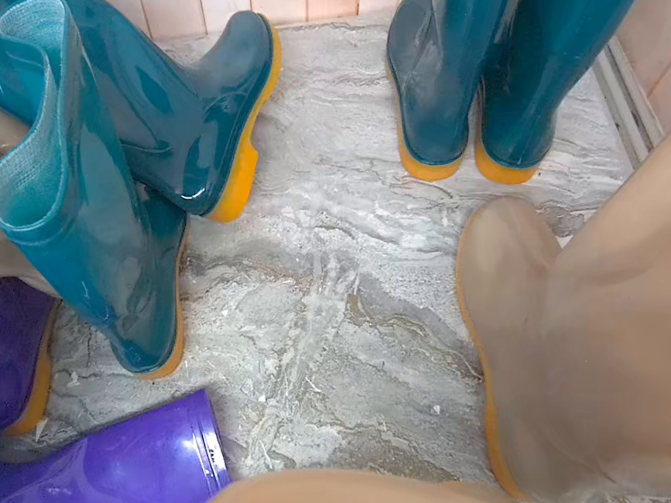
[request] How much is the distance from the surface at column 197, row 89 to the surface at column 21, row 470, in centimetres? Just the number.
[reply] 36.2
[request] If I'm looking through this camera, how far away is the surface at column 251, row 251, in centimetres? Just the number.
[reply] 52.3
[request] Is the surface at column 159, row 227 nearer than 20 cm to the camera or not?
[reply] no
